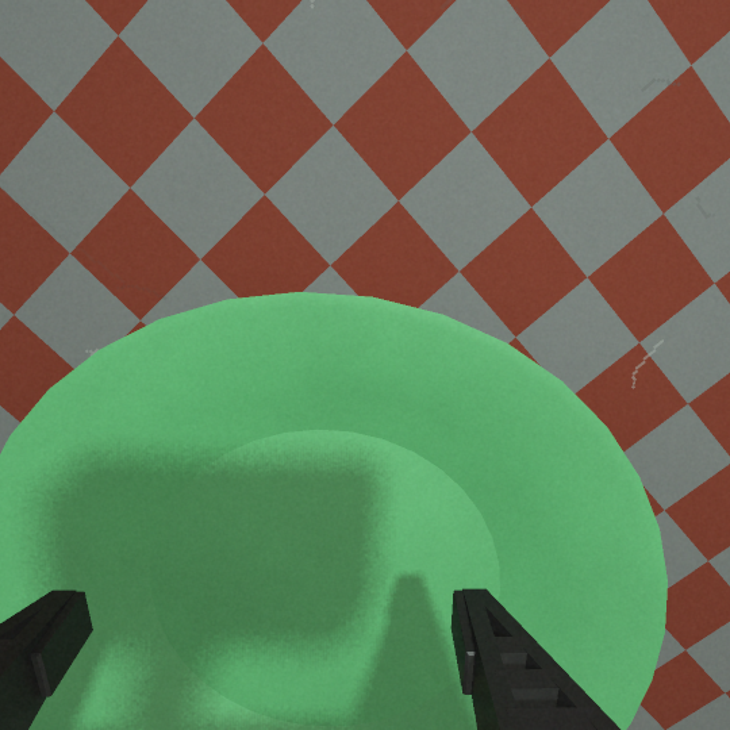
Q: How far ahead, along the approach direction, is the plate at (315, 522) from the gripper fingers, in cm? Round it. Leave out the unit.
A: 4
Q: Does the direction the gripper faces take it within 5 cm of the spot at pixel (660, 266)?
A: nope
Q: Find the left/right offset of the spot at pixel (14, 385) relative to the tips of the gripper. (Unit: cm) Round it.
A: 8 left
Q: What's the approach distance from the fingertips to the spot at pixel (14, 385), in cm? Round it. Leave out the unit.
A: 5
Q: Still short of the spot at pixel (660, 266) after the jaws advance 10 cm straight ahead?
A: nope
